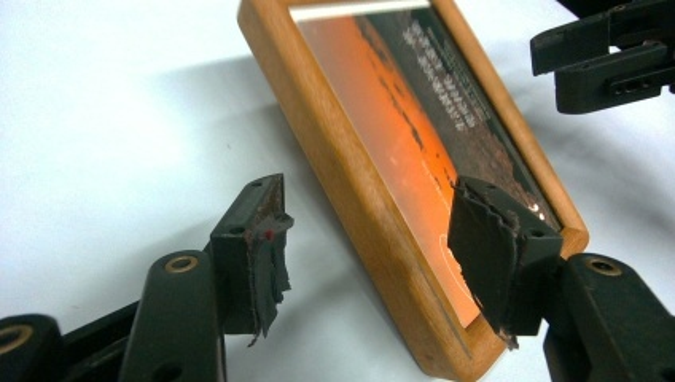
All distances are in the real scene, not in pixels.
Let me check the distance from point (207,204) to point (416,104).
4.0 inches
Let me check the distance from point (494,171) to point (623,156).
7.5 inches
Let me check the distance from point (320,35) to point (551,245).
4.5 inches
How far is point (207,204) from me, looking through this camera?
5.6 inches
